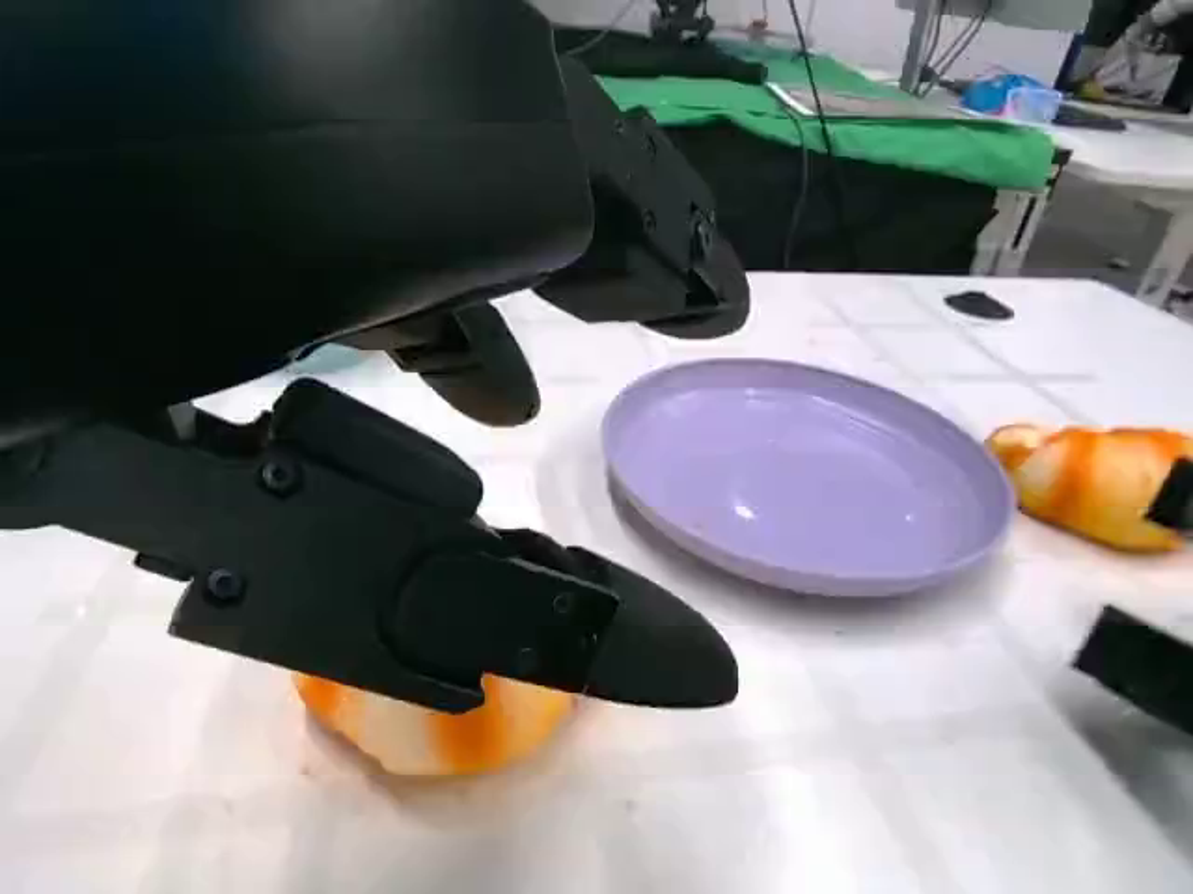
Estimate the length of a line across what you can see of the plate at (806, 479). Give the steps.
True size ≈ 18.6 cm
Edges: (605, 422), (1003, 536)
Size in pixels = √((1003 - 605)² + (536 - 422)²) = 414 px
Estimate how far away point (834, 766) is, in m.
0.233
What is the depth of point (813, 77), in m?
1.165
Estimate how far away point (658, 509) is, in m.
0.312
